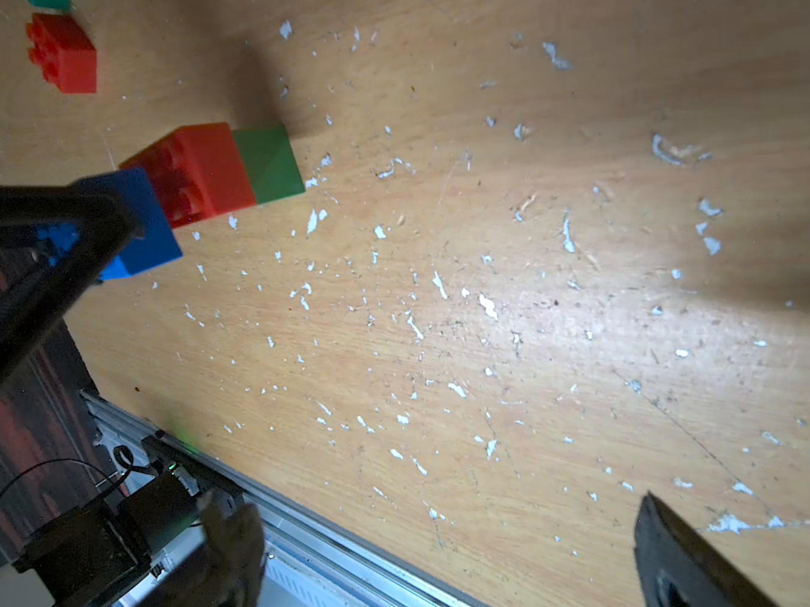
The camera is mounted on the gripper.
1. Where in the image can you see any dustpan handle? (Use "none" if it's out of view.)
none
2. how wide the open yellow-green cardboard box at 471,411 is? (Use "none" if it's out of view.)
none
